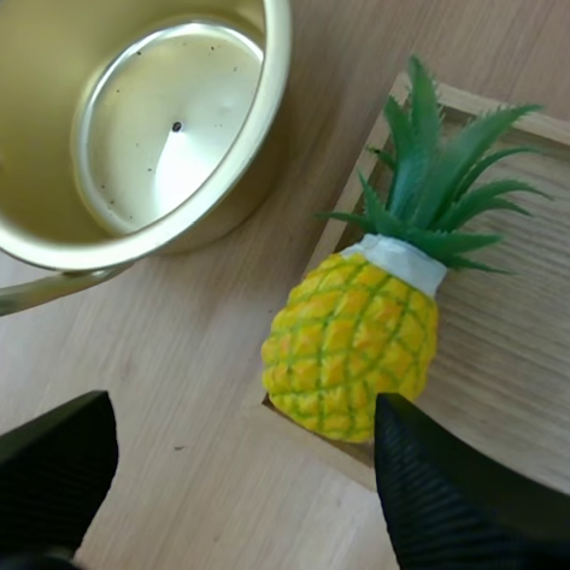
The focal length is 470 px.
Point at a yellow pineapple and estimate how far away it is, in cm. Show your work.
Location: (351, 338)
Opposite edges: (307, 428), (481, 117)
Size in the image = sqrt((481 - 307)^2 + (428 - 117)^2) = 356 px
True size ≈ 12.1 cm
Depth = focal length * true size / size in the image = 470 * 12.1 / 356 = 16.0 cm
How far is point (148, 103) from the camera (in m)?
0.26
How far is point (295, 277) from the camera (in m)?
0.23
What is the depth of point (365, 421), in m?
0.15
